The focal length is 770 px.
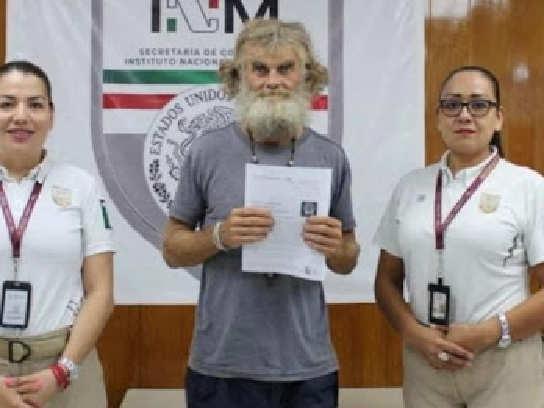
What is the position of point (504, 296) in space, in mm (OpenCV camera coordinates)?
(656, 261, 2182)

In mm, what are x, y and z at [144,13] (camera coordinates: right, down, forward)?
(-516, -773, 3148)

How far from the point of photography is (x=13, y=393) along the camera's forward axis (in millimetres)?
1981

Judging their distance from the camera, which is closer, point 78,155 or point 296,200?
point 296,200

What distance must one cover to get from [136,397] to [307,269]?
4.48 ft

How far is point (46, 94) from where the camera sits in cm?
213

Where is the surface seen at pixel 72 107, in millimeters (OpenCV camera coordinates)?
(-805, -391, 3136)

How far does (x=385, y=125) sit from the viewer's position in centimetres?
319

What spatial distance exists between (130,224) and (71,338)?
1.11 m

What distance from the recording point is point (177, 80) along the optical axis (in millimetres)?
3155

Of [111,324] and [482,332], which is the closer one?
[482,332]

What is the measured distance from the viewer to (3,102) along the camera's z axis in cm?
208

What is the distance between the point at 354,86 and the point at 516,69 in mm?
701

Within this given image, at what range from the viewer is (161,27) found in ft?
10.3

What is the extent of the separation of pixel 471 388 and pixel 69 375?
1.11 metres

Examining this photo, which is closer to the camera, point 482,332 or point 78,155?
point 482,332

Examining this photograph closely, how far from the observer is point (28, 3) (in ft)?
10.3

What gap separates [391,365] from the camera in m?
3.24

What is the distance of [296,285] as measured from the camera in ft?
6.68

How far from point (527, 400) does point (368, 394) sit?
1005 millimetres

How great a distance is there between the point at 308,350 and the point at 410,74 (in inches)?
62.1
